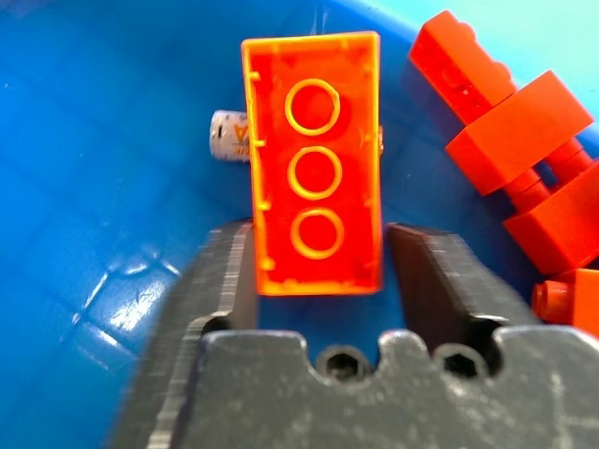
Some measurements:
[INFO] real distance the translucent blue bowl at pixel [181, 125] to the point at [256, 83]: Not visible
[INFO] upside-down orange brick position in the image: [317, 166]
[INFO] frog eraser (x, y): Frog eraser not found
